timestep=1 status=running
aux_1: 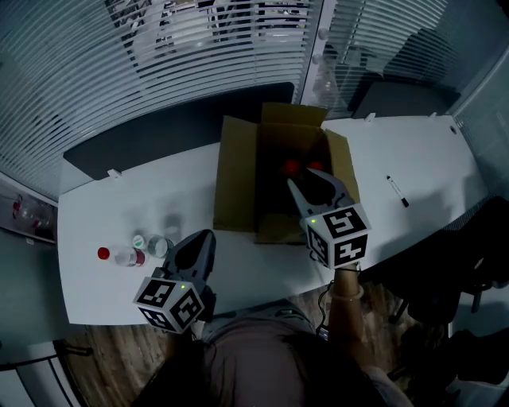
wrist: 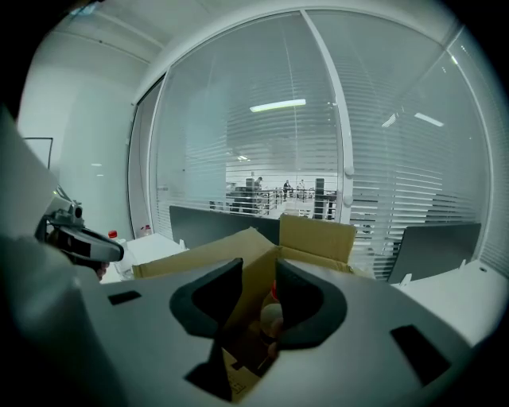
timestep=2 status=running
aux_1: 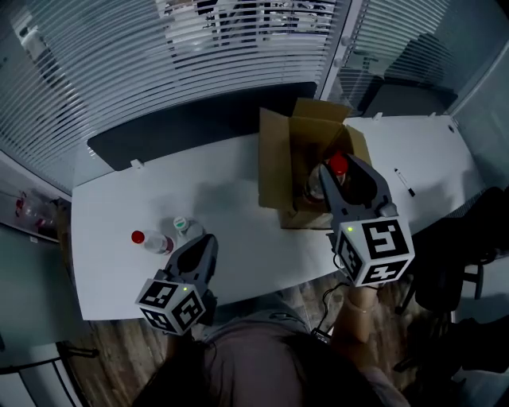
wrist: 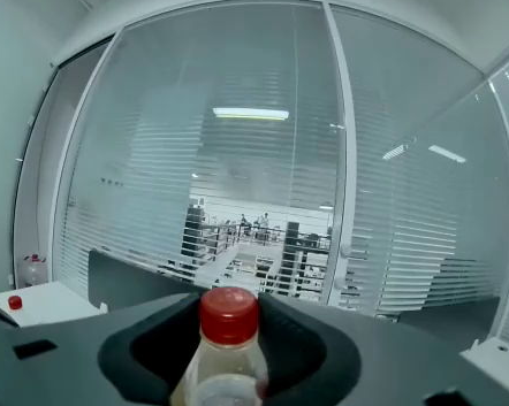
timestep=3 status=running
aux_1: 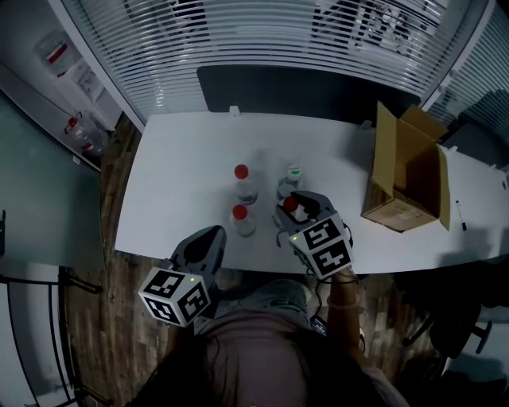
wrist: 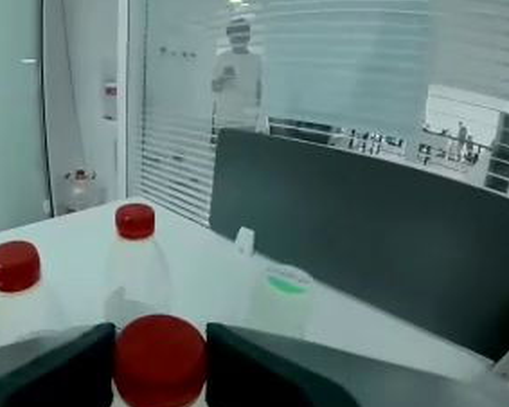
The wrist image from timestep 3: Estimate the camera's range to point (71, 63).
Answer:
140 cm
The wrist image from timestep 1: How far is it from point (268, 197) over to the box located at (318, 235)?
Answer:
28 cm
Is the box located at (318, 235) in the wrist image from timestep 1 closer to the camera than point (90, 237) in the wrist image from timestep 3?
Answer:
yes
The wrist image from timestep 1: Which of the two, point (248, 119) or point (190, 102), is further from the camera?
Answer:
point (190, 102)
